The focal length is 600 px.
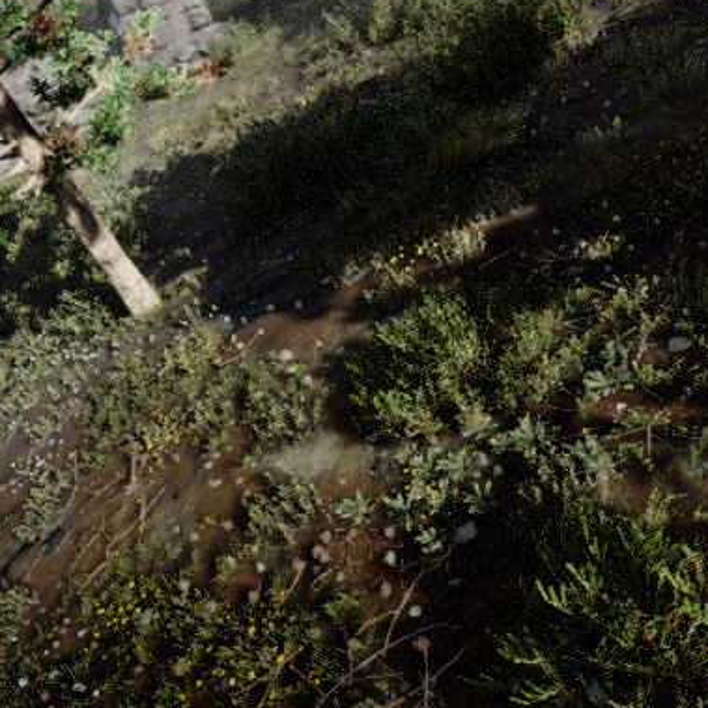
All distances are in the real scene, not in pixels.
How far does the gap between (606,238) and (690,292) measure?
87cm

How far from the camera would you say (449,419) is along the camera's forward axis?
3.96 metres

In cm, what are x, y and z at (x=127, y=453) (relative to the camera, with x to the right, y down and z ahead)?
(-197, 88, 512)

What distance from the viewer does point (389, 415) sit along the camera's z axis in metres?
4.14

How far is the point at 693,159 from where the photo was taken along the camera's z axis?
4750 mm

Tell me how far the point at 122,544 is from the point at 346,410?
1.95 metres

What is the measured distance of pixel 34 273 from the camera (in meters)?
10.1

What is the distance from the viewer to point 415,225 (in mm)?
5735

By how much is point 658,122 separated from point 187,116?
391 inches

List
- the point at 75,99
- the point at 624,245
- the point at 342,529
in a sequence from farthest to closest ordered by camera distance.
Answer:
the point at 75,99 → the point at 624,245 → the point at 342,529

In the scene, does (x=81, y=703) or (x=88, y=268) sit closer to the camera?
(x=81, y=703)

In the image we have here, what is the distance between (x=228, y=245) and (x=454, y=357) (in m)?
4.68

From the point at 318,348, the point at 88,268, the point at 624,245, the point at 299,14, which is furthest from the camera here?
the point at 299,14

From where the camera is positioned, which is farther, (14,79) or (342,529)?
(14,79)

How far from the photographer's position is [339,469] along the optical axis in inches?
157

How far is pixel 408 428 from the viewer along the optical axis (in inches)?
158

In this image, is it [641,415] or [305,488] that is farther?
[305,488]

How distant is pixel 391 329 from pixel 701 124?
302 centimetres

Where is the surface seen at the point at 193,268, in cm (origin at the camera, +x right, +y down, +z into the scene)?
(-212, -110, 792)

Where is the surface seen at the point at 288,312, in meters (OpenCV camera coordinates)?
(-0.62, -0.36, 5.64)

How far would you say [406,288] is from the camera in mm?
4909

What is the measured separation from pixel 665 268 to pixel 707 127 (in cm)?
155

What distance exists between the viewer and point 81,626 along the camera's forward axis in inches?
159
